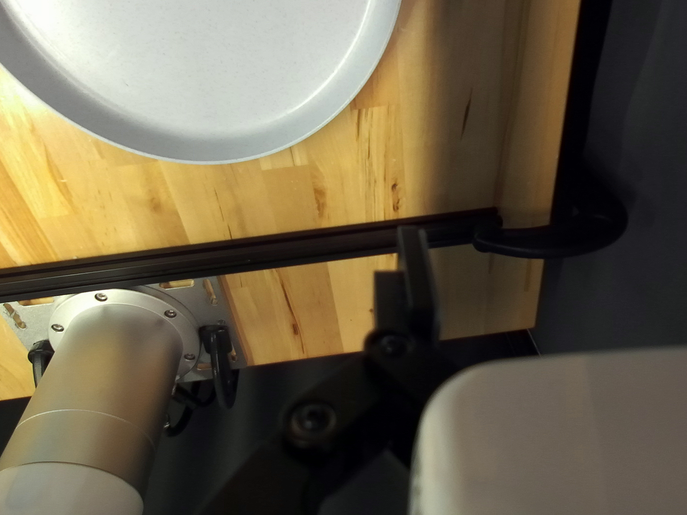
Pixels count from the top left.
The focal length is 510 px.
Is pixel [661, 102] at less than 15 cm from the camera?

no

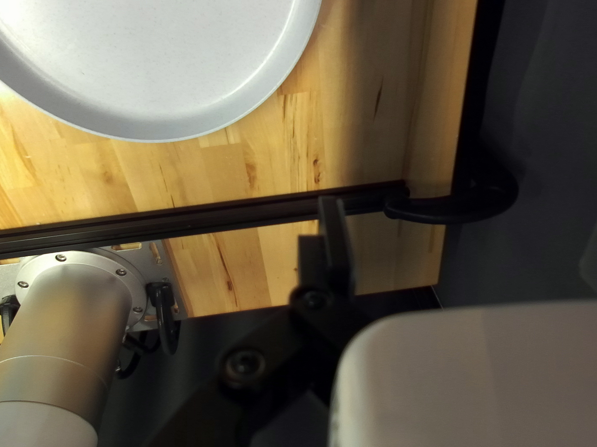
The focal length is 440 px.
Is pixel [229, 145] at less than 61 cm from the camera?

yes

